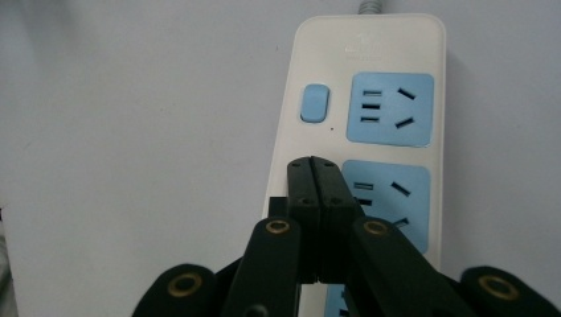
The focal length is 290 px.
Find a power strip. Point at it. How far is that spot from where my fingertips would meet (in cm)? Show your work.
Where the fingertips would meet: at (302, 175), depth ≈ 11.2 cm
Power strip: at (371, 132), depth ≈ 12.2 cm
Ahead = object depth - fingertip depth = 12.2 - 11.2 = 1.0 cm
Right of the fingertips ≈ 3.0 cm
Down from the fingertips ≈ -1.7 cm
Distance = √(ahead² + right² + down²) = √(1.0² + 3.0² + (-1.7)²) = 3.6 cm
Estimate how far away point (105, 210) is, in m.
0.177
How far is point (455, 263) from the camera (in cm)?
12.7
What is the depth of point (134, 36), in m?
0.215
